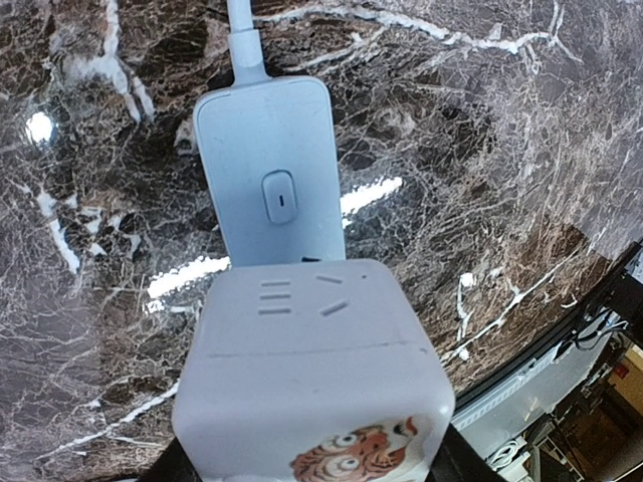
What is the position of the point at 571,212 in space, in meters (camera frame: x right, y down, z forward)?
(0.228, -0.026, 0.245)

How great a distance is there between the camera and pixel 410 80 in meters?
0.14

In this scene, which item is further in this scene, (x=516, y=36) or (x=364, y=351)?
(x=516, y=36)

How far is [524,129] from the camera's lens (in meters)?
0.18

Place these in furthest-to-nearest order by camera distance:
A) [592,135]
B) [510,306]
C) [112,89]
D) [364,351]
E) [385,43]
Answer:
[510,306], [592,135], [385,43], [112,89], [364,351]

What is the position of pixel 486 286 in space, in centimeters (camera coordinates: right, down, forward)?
(13.3, 3.4, 24.0)

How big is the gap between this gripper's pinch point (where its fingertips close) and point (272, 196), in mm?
74

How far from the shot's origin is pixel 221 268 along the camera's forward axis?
151 mm

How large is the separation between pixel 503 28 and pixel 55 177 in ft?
0.72

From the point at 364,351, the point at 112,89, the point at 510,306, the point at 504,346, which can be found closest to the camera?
the point at 364,351

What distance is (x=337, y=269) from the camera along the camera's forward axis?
0.310ft

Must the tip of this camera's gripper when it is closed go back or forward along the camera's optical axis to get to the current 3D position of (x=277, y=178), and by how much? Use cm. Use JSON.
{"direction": "forward", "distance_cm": 1.8}

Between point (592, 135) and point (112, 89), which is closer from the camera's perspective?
point (112, 89)

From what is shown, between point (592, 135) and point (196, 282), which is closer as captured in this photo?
point (196, 282)

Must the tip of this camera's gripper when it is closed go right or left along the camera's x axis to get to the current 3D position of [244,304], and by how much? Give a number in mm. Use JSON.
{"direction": "left", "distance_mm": 19}

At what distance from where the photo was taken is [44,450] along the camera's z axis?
0.550 ft

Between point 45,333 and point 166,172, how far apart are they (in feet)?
0.35

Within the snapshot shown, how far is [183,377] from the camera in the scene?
61 millimetres

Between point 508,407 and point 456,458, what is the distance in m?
0.53

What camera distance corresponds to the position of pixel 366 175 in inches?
6.09

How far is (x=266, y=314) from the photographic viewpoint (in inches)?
3.03

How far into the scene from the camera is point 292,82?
0.320 ft

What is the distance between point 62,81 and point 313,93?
9.0cm

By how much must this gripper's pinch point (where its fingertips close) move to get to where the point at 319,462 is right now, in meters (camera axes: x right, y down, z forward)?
(-0.001, -0.011, -0.034)

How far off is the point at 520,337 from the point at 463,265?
0.19 m

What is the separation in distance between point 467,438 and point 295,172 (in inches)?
20.78

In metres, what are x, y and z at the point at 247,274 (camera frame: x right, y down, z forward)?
(-0.018, 0.009, 0.096)
